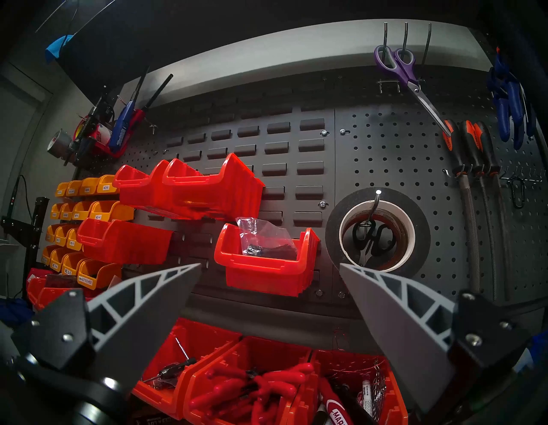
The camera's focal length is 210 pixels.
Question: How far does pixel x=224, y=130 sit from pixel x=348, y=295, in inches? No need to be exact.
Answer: Close to 17 in.

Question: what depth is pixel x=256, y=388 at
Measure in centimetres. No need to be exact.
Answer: That's 22 cm.

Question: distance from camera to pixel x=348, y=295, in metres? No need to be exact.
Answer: It's 0.32 m away.

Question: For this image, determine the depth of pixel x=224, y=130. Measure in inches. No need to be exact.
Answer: 19 in from the camera.

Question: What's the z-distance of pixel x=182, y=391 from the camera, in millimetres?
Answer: I'd estimate 181 mm.

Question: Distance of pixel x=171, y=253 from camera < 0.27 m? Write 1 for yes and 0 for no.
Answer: 0

